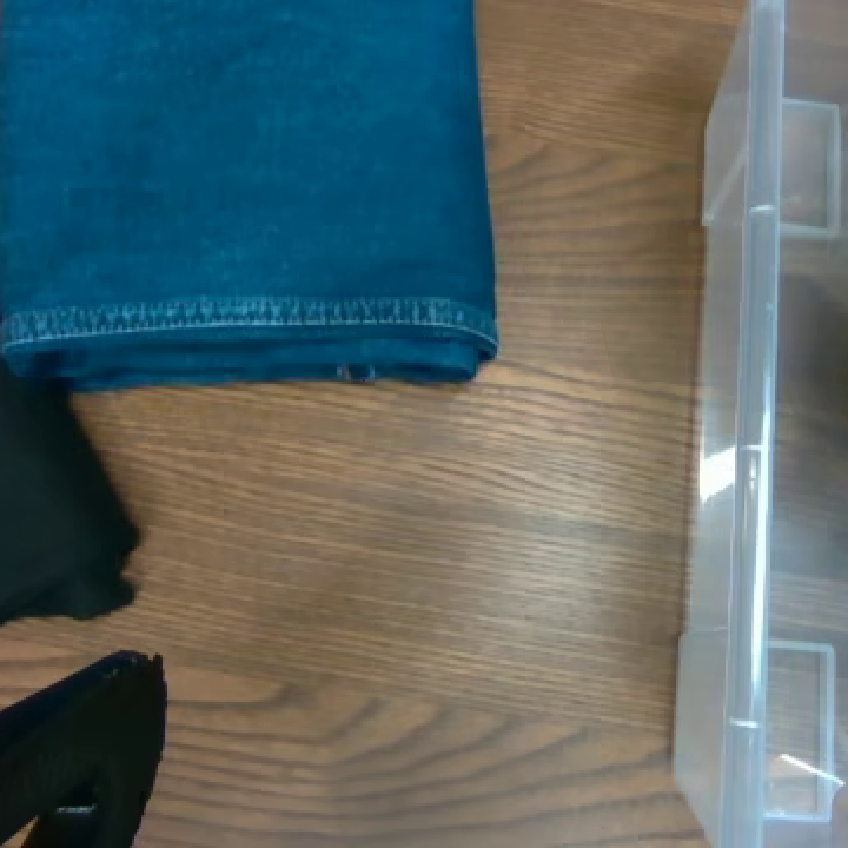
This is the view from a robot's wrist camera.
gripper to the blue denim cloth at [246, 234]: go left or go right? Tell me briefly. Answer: Looks like left.
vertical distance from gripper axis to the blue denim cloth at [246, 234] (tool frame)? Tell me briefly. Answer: Looks like 4 millimetres up.
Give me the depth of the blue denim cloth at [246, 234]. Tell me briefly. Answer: Estimated at 316 millimetres.
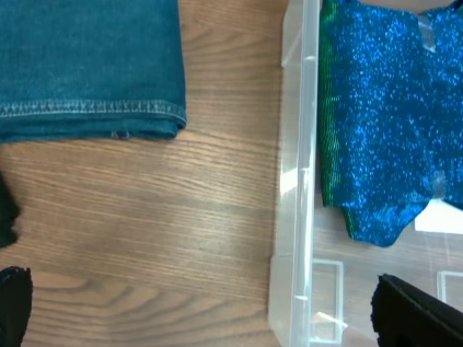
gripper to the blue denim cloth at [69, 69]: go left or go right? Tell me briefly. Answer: Looks like left.
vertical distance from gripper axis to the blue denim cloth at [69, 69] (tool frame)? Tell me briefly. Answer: Looks like 7 millimetres up.
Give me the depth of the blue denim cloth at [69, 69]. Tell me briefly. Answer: Estimated at 316 millimetres.
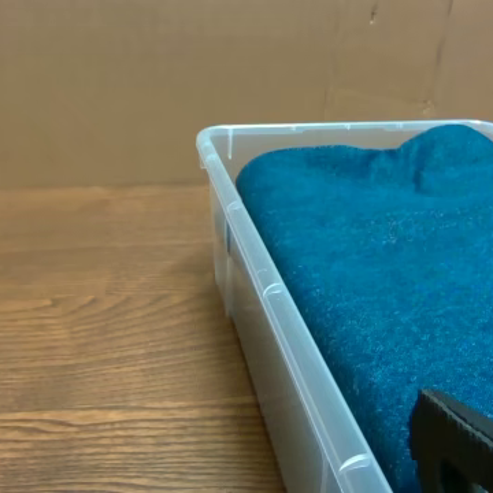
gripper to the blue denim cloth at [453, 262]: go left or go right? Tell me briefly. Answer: Looks like right.
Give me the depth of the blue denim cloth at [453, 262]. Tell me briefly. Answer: Estimated at 218 millimetres.
